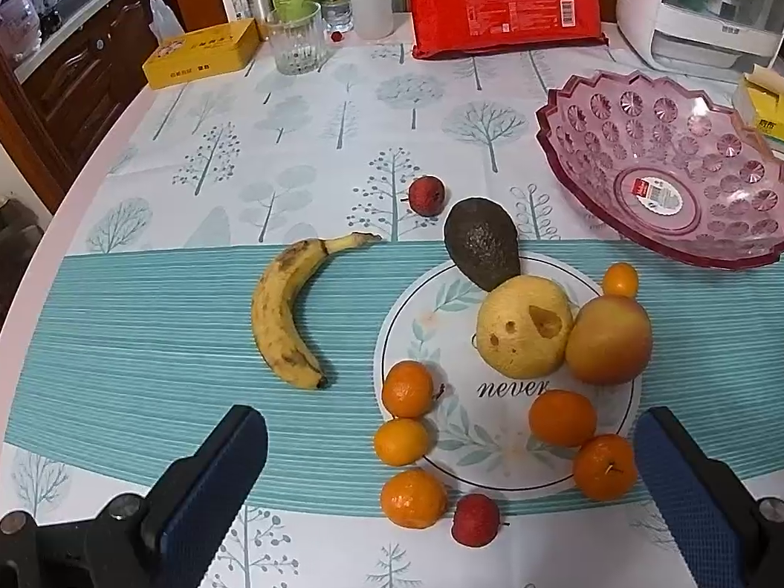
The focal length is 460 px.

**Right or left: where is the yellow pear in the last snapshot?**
Right

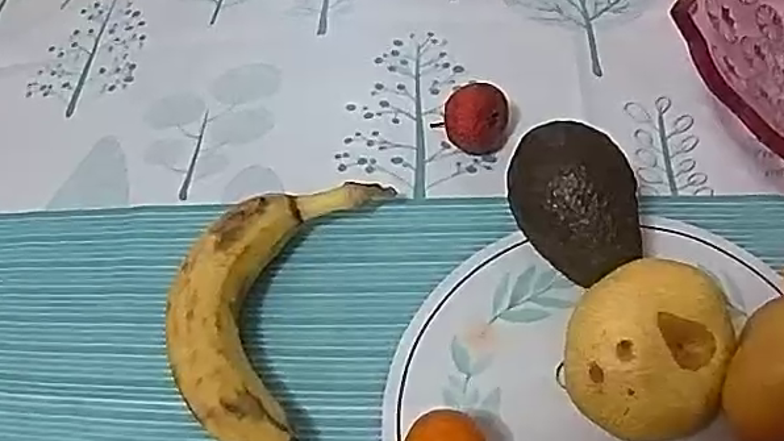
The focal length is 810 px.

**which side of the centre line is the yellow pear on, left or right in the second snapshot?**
Right

